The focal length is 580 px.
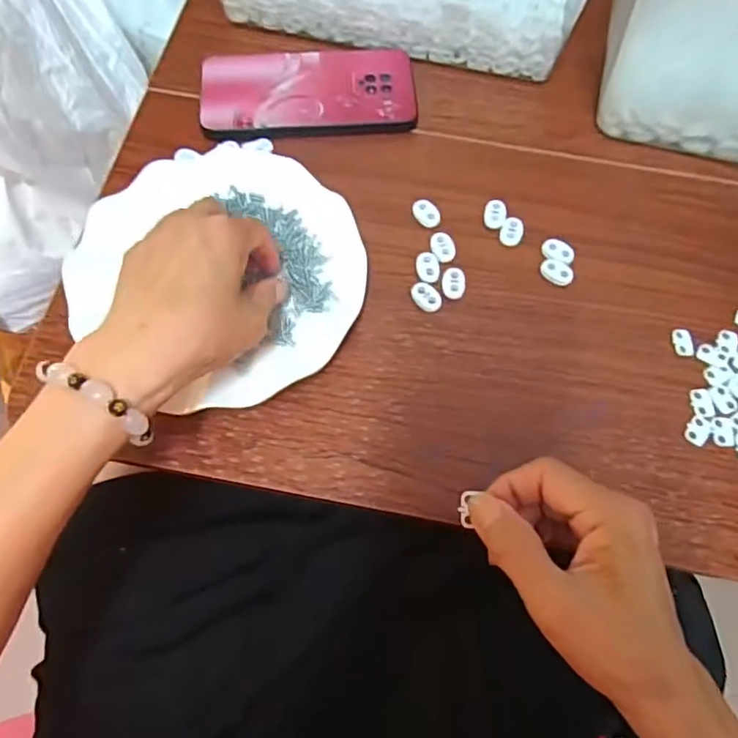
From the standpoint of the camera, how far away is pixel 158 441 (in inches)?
14.03

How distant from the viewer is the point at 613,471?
0.353 metres

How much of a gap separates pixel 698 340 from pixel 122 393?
0.352m

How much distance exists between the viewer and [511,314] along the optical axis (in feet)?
1.295

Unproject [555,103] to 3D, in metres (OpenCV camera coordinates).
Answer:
(0.147, -0.209, 0.460)

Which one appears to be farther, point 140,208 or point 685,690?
point 140,208

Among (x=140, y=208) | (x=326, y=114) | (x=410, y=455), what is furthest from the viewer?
(x=326, y=114)

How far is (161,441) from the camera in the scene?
35.7 cm

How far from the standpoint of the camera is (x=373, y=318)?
0.392m

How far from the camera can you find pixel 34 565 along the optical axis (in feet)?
0.867

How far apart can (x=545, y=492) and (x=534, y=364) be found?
12.0cm

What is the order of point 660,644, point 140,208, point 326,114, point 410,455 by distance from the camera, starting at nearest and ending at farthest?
point 660,644 → point 410,455 → point 140,208 → point 326,114

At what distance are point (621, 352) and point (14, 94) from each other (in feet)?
2.068

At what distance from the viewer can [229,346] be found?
0.307 metres

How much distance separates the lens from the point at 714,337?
1.272ft

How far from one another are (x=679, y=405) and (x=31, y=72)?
0.684m

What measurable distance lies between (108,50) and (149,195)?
1.375 ft

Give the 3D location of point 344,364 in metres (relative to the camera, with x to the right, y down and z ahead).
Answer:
(-0.016, -0.003, 0.383)

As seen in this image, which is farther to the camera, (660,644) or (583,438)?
(583,438)

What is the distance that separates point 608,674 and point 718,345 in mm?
235

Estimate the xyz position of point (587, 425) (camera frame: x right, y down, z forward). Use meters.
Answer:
(0.137, 0.035, 0.365)

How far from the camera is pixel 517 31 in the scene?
0.438 metres
